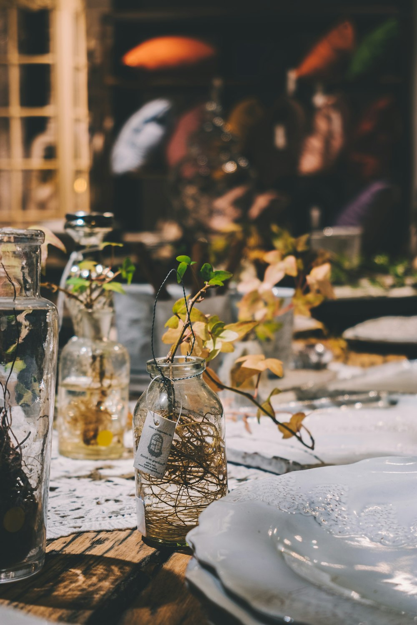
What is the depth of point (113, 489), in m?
0.71
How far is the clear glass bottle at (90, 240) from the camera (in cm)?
88.2
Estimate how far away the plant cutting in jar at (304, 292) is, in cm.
101.0
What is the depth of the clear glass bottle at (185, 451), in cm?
57.0
